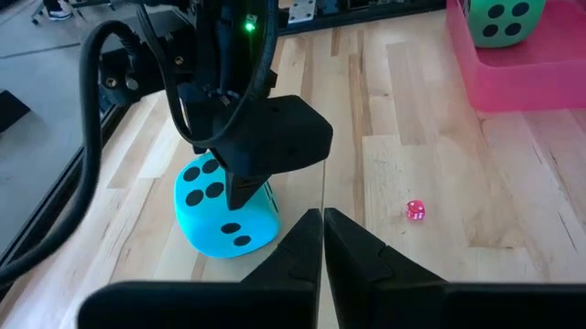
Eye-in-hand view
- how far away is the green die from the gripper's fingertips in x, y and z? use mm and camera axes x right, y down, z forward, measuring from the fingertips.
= (256, -208, 265)
